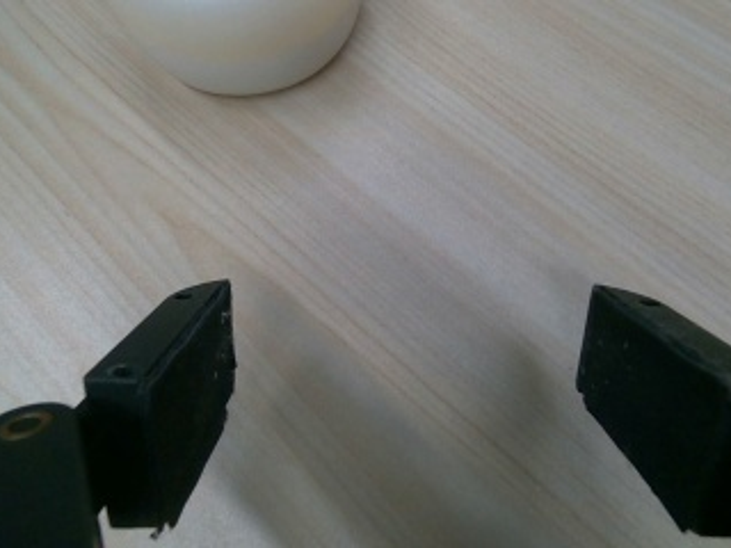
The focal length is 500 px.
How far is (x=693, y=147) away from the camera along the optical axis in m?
0.131

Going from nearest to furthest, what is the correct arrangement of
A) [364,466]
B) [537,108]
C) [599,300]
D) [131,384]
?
[131,384], [599,300], [364,466], [537,108]

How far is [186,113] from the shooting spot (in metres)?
0.136

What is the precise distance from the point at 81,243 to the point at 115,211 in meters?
0.012

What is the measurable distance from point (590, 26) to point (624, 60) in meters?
0.014

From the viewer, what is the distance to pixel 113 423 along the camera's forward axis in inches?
2.45

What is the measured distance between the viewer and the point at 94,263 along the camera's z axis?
0.124 m

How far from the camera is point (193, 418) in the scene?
0.074 metres

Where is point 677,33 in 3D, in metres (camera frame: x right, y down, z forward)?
(0.088, -0.069, 0.141)

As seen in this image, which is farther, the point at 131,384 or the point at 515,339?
the point at 515,339

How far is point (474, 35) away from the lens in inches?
5.57

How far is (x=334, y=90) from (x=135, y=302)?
77mm

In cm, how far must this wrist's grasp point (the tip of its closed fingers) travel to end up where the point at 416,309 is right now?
1.0

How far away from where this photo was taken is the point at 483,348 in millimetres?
117

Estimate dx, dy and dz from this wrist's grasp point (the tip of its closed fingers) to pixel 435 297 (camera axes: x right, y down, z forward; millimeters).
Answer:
(10, -1, 8)

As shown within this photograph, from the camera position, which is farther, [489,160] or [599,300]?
[489,160]

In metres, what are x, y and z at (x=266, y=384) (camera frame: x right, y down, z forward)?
(-0.023, 0.026, 0.116)

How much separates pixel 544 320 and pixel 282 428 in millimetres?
67

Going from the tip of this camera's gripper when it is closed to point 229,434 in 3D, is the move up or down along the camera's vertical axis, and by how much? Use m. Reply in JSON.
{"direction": "down", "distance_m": 0.030}

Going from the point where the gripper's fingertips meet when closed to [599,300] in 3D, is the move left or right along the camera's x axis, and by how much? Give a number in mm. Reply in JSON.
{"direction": "right", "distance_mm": 33}

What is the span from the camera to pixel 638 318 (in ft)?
0.255

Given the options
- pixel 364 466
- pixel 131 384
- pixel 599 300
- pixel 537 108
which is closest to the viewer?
pixel 131 384

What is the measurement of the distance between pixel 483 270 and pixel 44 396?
109 millimetres

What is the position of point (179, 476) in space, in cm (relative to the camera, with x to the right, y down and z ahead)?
(-2.7, 2.9, 7.0)

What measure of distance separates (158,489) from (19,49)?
0.470 ft

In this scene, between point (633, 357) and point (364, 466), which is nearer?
point (633, 357)

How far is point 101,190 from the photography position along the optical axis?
130 millimetres
